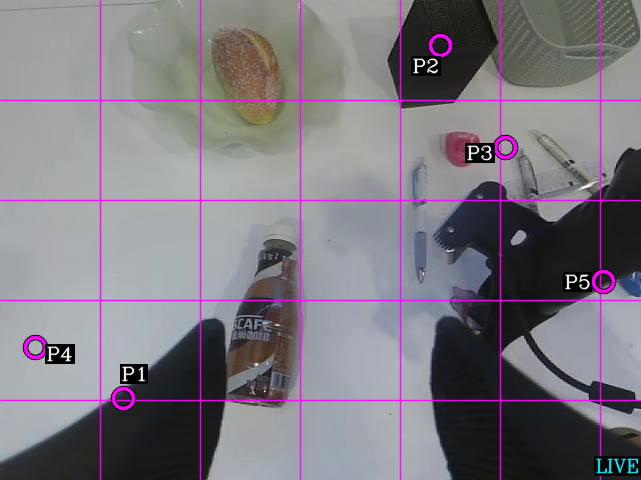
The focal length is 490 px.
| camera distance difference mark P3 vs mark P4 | 17 cm |
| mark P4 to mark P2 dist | 47 cm |
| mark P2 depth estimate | 49 cm |
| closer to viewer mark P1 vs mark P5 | Mark P1 |
